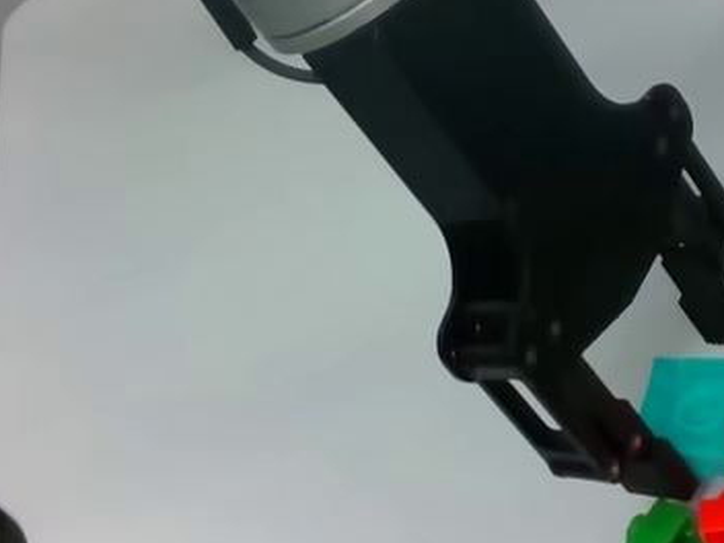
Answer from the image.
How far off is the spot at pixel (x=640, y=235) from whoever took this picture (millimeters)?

276 mm.

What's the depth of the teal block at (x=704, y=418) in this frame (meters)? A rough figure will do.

0.32 m.

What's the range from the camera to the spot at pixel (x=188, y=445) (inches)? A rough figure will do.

16 in.

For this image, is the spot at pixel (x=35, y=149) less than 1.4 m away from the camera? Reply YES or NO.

YES.

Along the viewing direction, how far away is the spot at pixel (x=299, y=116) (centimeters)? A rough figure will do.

52 cm.

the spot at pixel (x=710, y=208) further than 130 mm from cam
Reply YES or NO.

YES.

